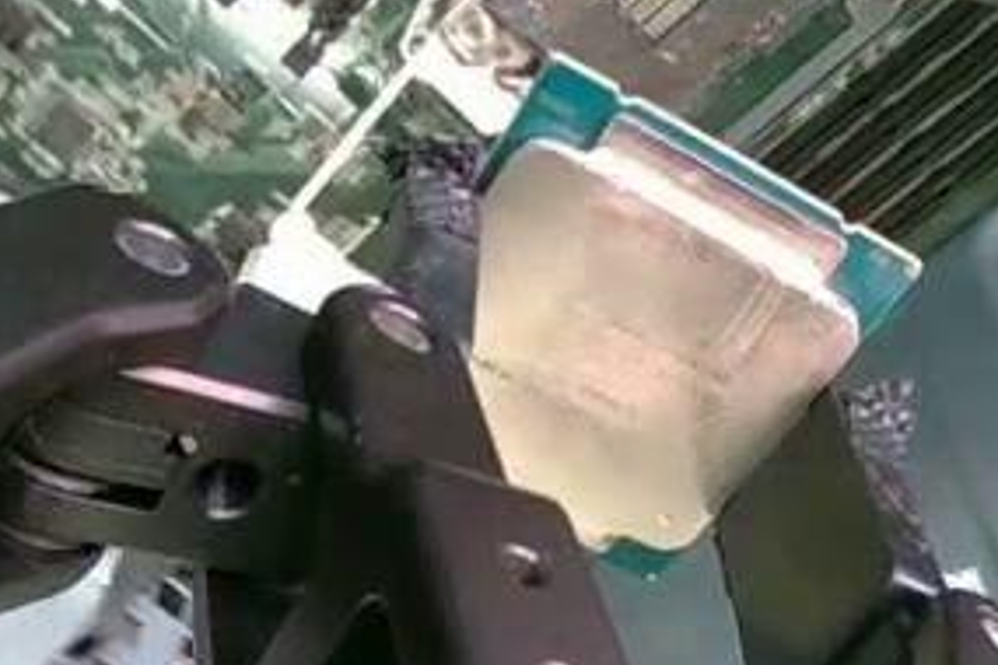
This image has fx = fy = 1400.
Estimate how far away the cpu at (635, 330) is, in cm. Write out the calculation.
Physical span ≈ 4.0 cm
Edges: (479, 235), (790, 424)
Span in the image = sqrt((790 - 479)^2 + (424 - 235)^2) = 364 px
Depth = focal length * physical span / span in the image = 1400 * 4.0 / 364 = 15.4 cm
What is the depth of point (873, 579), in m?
0.129
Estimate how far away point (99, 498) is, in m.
0.102
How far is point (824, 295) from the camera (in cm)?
14.4
